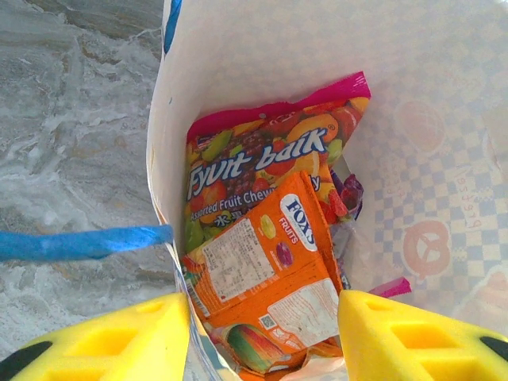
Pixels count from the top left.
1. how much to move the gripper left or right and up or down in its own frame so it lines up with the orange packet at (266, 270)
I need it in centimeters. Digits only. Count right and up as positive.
0.4, -8.3
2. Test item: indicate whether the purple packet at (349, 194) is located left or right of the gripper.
right
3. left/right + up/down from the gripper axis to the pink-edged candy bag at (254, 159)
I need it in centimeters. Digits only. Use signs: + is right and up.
-0.7, -2.3
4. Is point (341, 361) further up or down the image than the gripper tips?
down
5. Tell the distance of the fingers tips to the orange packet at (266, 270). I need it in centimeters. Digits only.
14.3
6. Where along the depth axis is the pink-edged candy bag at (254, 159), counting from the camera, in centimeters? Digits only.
27.9
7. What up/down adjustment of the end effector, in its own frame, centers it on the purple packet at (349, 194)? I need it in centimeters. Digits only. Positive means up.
-7.5
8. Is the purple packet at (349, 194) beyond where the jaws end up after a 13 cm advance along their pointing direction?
yes
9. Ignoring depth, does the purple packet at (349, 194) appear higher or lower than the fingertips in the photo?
higher
